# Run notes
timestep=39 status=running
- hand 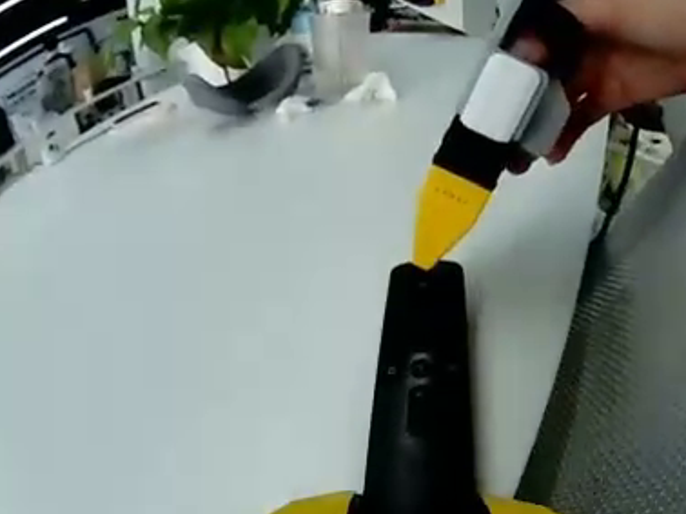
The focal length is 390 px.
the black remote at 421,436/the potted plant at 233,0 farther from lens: The potted plant
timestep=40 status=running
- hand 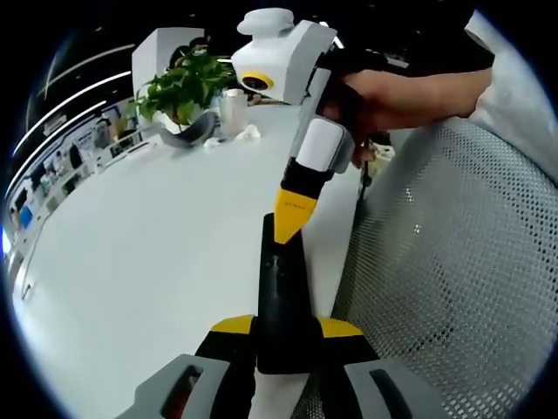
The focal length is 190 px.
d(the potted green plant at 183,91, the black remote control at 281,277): 55 cm
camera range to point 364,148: 15 cm
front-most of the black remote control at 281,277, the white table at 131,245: The black remote control
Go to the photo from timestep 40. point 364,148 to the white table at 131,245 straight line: 29 cm
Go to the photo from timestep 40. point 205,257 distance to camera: 17 cm
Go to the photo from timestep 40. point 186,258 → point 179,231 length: 5 cm
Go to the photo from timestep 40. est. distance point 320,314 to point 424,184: 14 cm
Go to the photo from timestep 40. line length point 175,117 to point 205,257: 50 cm
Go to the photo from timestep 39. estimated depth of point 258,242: 25 cm
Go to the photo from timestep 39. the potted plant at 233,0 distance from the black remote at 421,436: 58 cm
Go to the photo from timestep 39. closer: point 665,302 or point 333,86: Point 665,302
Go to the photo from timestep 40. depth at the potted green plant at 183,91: 35 cm
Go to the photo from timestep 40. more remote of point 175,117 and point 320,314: Point 175,117
